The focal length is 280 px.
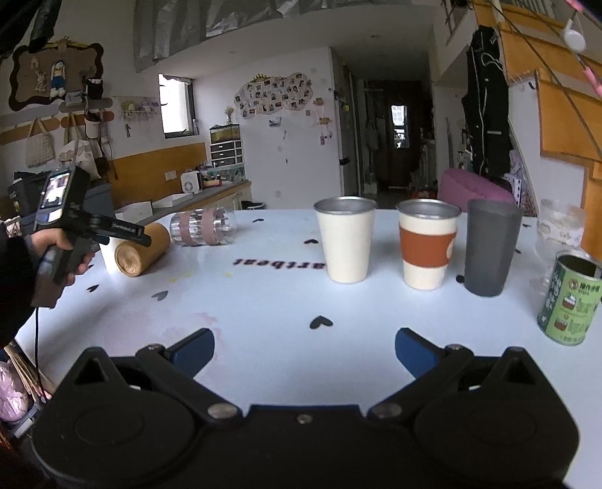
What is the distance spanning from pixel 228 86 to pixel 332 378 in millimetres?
3359

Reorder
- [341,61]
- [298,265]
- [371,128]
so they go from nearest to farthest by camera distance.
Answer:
[298,265] < [341,61] < [371,128]

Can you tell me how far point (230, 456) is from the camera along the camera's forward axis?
0.041 m

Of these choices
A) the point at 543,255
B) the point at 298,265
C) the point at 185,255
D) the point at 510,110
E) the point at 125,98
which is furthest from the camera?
the point at 125,98

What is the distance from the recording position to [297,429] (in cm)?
5.0

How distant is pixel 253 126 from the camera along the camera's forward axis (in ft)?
9.205

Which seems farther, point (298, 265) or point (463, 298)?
point (298, 265)

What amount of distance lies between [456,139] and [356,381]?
2580 millimetres

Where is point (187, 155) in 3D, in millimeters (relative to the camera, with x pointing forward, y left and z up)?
(2765, 1346, 1175)

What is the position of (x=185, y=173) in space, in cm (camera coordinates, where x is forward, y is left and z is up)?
(259.1, 126.0, 89.4)

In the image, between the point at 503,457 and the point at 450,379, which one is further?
the point at 450,379

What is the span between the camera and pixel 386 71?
3.180 m

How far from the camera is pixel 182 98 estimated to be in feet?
8.718

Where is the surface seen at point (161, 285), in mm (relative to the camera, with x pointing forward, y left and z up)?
(402, 233, -39)

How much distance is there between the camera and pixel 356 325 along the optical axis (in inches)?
11.27

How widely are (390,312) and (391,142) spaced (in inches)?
171.90

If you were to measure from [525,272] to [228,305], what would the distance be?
436 mm

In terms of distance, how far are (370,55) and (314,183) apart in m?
1.689

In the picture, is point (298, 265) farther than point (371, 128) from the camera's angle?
No

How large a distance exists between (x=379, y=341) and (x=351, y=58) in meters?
3.423

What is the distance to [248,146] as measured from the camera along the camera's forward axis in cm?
291.7

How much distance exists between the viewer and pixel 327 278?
1.268ft

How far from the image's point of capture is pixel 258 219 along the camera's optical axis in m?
0.694
